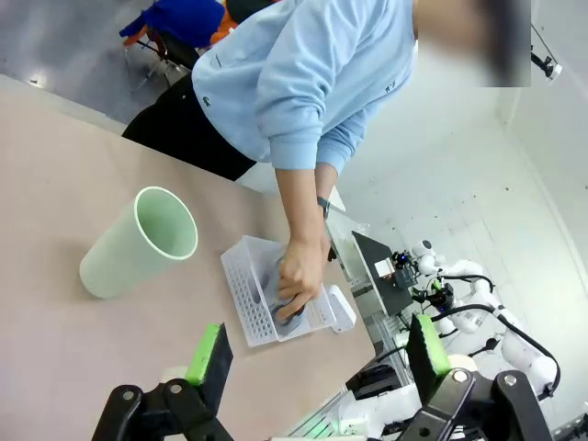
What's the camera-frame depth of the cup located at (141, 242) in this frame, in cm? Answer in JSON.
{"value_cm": 30.2}
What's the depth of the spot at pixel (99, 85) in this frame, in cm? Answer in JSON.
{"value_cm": 180.3}
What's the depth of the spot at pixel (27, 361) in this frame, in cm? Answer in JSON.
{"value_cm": 25.2}
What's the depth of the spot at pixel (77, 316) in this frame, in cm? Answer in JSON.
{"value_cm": 34.0}
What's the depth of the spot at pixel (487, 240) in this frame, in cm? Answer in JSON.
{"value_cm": 287.0}
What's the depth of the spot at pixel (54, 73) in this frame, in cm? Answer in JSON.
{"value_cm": 146.1}
